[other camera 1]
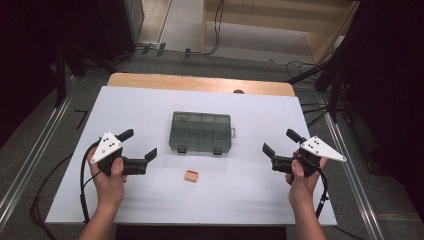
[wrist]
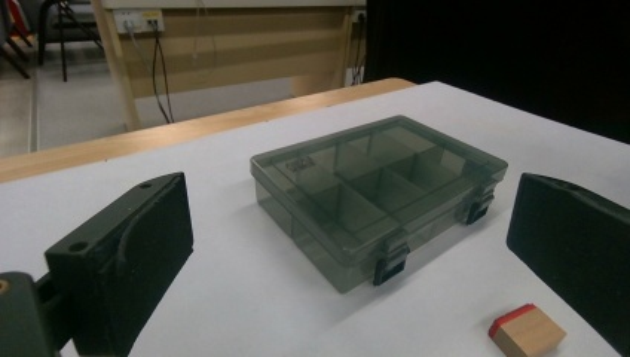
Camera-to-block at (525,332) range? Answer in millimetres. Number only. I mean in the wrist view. 192
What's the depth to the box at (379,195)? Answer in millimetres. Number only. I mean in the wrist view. 251
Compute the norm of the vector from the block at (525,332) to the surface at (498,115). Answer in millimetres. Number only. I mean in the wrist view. 419
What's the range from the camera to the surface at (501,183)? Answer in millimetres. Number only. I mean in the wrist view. 353
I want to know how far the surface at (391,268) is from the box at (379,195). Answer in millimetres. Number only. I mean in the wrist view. 57
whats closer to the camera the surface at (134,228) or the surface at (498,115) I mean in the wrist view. surface at (134,228)
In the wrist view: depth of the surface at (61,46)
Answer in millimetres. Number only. 2554
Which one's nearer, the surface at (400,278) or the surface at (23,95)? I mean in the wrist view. surface at (400,278)
